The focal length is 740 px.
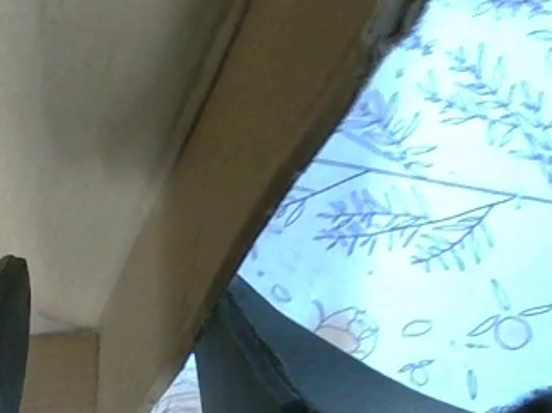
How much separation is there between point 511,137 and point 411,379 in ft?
0.245

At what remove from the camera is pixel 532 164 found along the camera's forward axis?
8.85 inches

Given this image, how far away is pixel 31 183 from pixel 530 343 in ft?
0.483

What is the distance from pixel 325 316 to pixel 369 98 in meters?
0.065

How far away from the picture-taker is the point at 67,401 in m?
0.203

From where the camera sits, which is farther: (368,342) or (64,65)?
(368,342)

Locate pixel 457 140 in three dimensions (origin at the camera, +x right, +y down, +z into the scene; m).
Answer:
(0.049, -0.019, 0.224)

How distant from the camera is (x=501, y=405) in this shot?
0.230 m

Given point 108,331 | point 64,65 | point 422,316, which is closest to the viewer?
point 64,65

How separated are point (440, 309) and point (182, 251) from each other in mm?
108

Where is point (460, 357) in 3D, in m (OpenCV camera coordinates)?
(0.051, 0.043, 0.229)

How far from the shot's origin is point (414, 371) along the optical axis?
0.752 ft

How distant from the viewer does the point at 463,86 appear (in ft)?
0.730

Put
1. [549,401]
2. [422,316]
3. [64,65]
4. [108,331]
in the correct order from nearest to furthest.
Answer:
1. [549,401]
2. [64,65]
3. [108,331]
4. [422,316]

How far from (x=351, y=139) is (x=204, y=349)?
112 mm

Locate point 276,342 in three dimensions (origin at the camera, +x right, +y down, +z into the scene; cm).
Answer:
(0.0, 1.8, 9.9)

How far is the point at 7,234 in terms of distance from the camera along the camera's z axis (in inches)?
8.05

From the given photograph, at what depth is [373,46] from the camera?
87 mm

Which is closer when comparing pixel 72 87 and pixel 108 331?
pixel 72 87

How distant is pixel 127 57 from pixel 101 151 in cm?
2.9

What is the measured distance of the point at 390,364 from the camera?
0.751 feet

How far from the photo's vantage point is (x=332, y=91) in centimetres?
9.1

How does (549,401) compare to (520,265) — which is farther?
(520,265)
